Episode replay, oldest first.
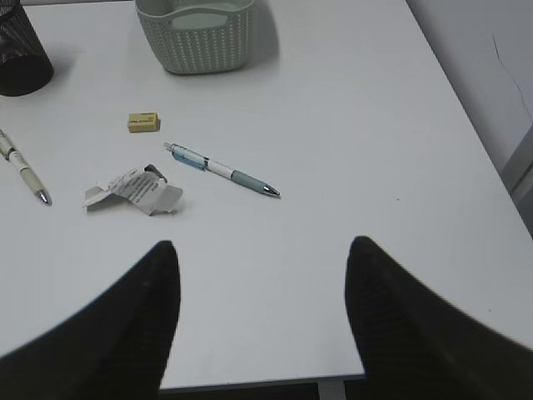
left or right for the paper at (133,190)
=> left
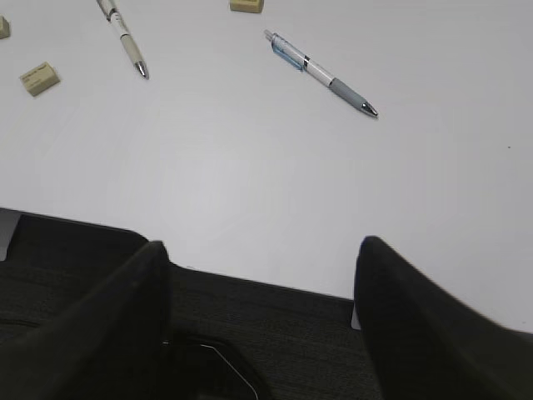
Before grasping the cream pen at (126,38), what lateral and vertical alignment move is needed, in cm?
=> 14 cm to the left, then 3 cm up
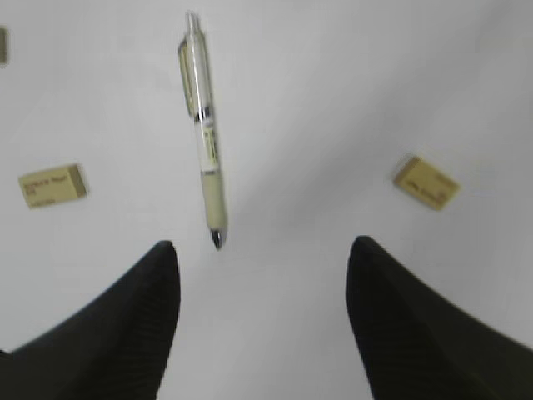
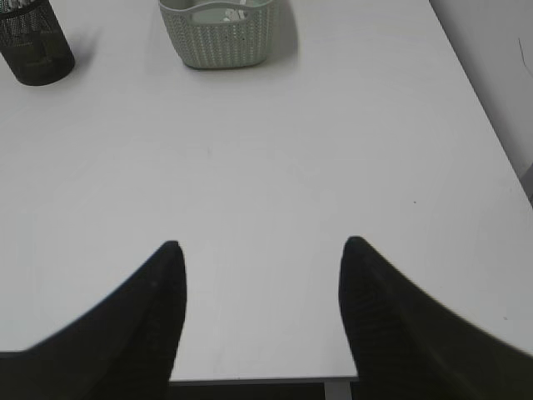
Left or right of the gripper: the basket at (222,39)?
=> left
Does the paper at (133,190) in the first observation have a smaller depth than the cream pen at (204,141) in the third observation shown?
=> no
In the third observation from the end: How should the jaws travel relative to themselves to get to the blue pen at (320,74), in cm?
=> 6 cm to the right, then 0 cm up, then 31 cm forward
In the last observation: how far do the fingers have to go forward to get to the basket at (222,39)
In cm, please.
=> around 42 cm
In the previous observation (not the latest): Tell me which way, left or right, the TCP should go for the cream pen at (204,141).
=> left
